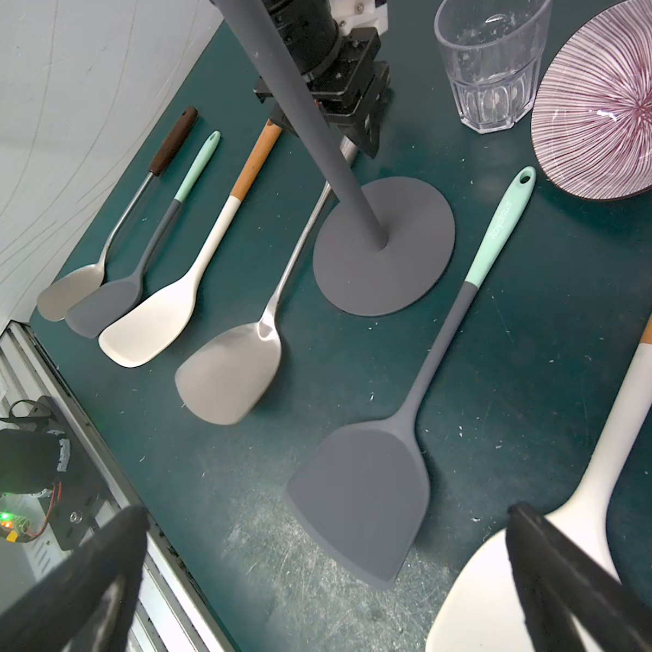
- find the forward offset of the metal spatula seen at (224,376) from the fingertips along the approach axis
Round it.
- The metal spatula seen at (224,376) is 25 cm ahead.
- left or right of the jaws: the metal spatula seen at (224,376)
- Easy: left.
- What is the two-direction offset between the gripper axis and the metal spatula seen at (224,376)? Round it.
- To line the gripper up with the metal spatula seen at (224,376) in its own frame, it should move 10 cm to the left and 13 cm down.
